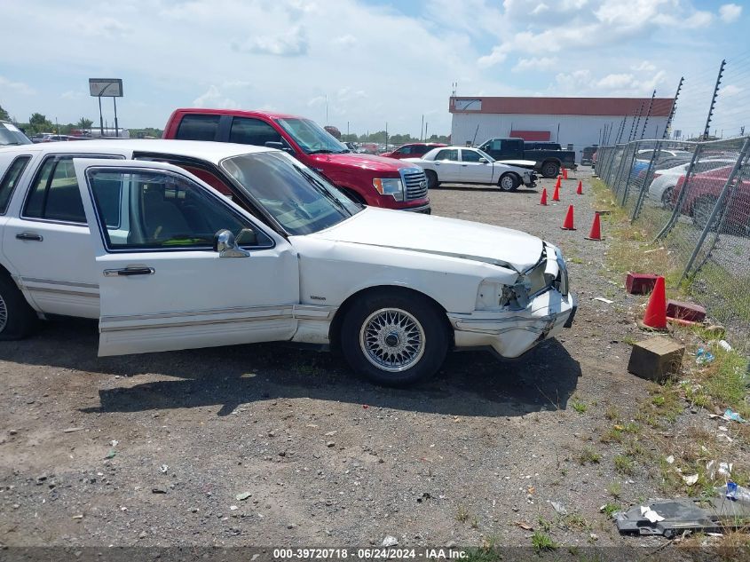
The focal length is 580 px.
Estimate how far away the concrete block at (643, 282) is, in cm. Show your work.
Edge pixels: (625, 279), (656, 279)
Actual size ≈ 37.2 cm
Size in the image = 656 − 625 = 31 px
Distance from the camera = focal length × actual size / size in the image = 580 × 37.2 / 31 = 696.0 cm
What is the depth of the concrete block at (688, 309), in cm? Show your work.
Edge pixels: (666, 308), (706, 315)
Actual size ≈ 40.4 cm
Size in the image = √((706 − 666)² + (315 − 308)²) = 41 px
Distance from the camera = focal length × actual size / size in the image = 580 × 40.4 / 41 = 571.5 cm
